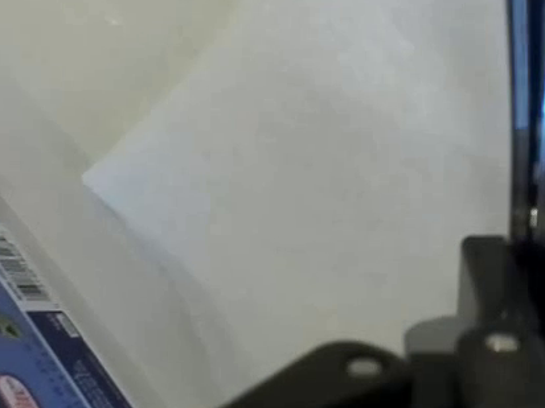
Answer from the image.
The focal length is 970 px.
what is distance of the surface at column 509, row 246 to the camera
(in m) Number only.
0.164
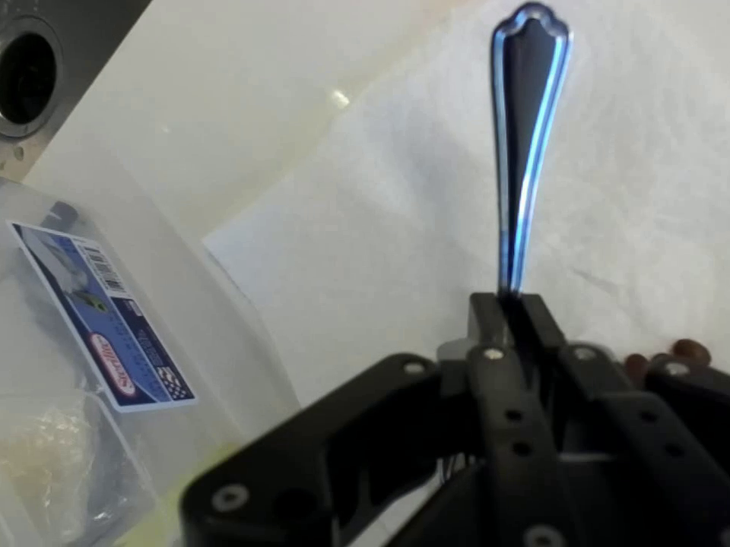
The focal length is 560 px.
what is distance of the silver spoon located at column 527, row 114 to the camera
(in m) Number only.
0.144
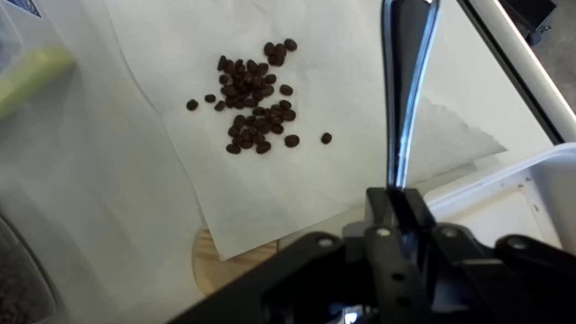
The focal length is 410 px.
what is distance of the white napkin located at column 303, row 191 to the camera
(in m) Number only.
0.324
